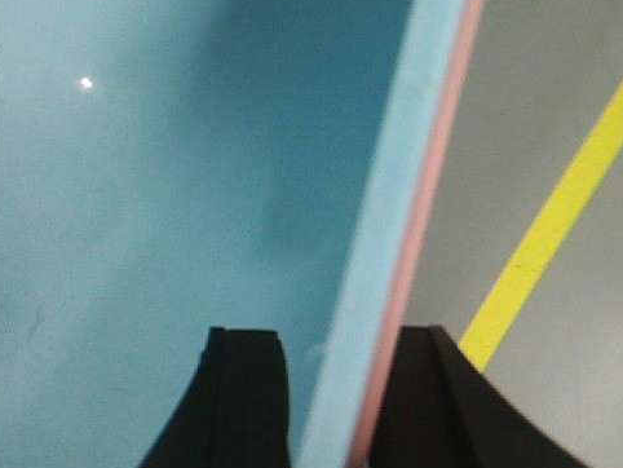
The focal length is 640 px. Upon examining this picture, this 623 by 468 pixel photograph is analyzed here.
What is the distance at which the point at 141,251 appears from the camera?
193 mm

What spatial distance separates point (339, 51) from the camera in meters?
0.185

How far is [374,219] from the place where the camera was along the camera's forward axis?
88 mm

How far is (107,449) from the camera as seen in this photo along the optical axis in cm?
20.1

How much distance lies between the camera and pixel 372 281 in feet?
0.283

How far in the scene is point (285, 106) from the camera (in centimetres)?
18.9

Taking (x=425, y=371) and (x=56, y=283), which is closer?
(x=425, y=371)

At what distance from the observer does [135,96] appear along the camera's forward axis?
0.191 meters

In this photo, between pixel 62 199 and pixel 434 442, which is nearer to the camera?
pixel 434 442

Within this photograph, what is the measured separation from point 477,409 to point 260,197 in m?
0.120

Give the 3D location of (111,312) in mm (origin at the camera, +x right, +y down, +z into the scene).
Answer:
(-59, 23, 195)

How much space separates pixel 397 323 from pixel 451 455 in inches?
0.74

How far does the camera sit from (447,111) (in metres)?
0.091

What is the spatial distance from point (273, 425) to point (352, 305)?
0.019 m

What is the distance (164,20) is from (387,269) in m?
0.137

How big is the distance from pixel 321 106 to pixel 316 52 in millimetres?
16

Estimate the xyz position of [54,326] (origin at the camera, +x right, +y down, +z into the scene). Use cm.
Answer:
(-7.6, 2.7, 19.5)

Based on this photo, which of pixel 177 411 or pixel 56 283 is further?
pixel 56 283

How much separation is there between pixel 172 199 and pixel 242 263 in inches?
1.12

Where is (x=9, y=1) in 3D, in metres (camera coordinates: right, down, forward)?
(-0.088, -0.068, 0.188)

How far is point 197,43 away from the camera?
0.630 feet
